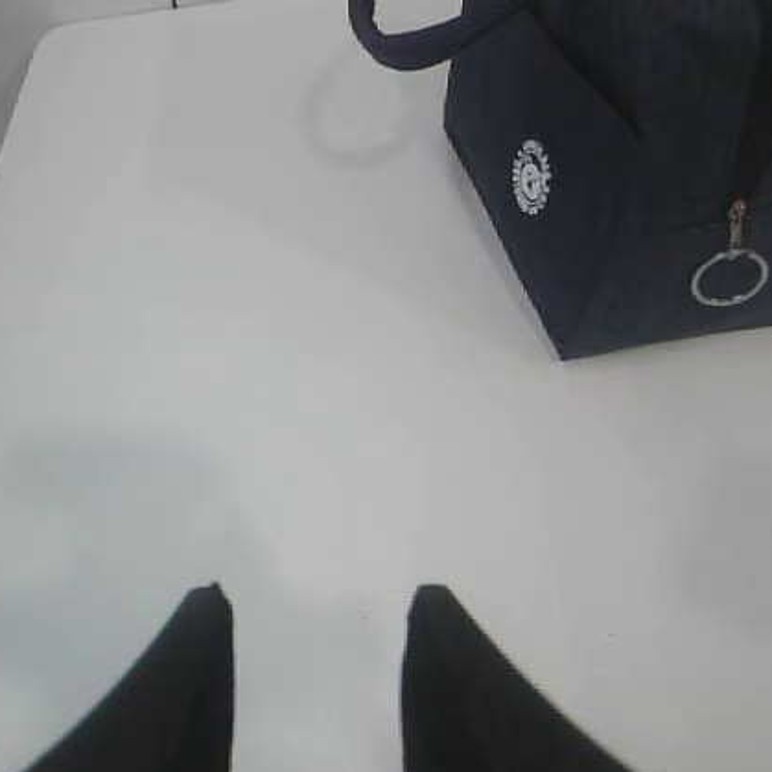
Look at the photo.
Input: how far till the fingertips are even with the bag at column 647, row 166
Output: 26.1 cm
Input: Gripper needs to go left or right to reach the bag at column 647, row 166?
Output: right
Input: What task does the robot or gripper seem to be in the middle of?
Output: It seems to be positioned over a white surface, perhaps about to reach for the dark item there.
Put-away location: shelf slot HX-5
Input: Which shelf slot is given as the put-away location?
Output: HX-5
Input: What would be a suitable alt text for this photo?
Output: A dark bag with a ring zipper pull sits on a white surface, with two black gripper fingers in the foreground.
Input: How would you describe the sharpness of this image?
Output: Soft and slightly blurry
